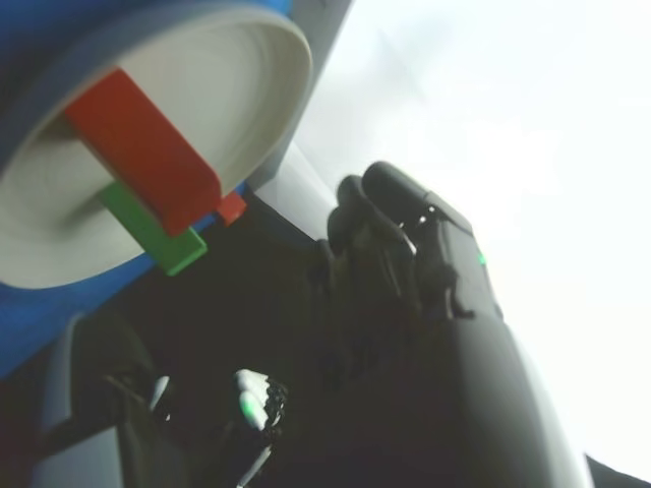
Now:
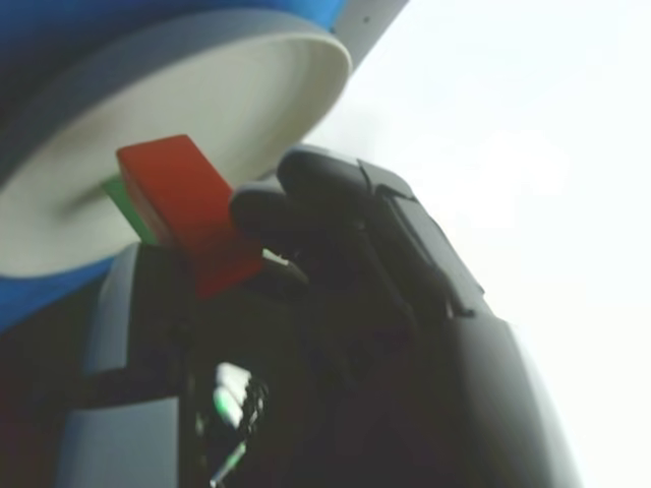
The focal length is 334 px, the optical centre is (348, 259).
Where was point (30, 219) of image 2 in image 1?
[30, 232]
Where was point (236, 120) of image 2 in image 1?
[219, 118]
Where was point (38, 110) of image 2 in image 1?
[6, 110]
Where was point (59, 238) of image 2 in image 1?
[64, 251]
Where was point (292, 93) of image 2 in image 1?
[269, 83]
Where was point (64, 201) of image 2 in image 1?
[63, 214]
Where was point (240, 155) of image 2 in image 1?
[231, 154]
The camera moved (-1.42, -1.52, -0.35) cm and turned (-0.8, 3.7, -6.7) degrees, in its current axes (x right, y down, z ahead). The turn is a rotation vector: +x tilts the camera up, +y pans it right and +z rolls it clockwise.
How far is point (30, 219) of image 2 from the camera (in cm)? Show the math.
In image 1: (30, 232)
Lens distortion: small
Without the rotation = (30, 232) rotated by (0.8, -3.7, 6.7) degrees = (-8, 184)
Parallax in x = -8 - 30 = -38 px
Pixels from centre = -8 - 348 = -356 px
Depth = (focal length · move right - pixels from centre · move ahead) / parallax = (334 · (-1.42) - (-356) · (-0.35)) / (-38) = (-474.28 - 124.6) / (-38) = -598.88 / (-38) = 15.8 cm
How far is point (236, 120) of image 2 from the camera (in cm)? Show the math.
In image 1: (219, 118)
Lens distortion: small
Without the rotation = (219, 118) rotated by (0.8, -3.7, 6.7) degrees = (211, 93)
Parallax in y = 93 - 120 = -27 px
Pixels from centre = 93 - 259 = -166 px
Depth = (focal length · move down - pixels from centre · move ahead) / parallax = (334 · (-1.52) - (-166) · (-0.35)) / (-27) = (-507.68 - 58.1) / (-27) = -565.78 / (-27) = 21.0 cm
